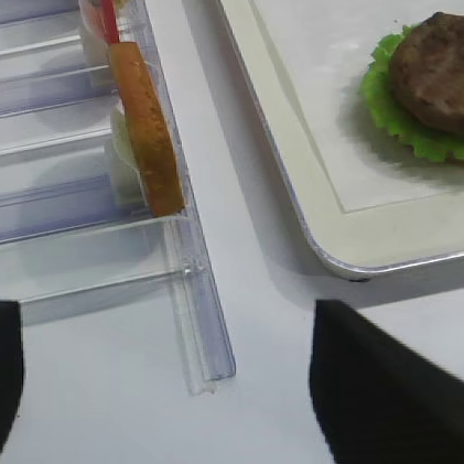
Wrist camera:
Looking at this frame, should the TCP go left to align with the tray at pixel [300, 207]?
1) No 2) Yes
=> 1
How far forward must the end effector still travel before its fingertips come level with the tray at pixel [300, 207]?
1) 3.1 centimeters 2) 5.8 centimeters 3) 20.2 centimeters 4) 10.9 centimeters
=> 3
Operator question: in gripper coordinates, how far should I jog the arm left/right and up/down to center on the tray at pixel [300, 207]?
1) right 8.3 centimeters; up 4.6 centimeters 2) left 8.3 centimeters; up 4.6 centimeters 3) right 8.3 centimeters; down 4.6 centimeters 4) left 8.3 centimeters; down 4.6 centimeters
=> 3
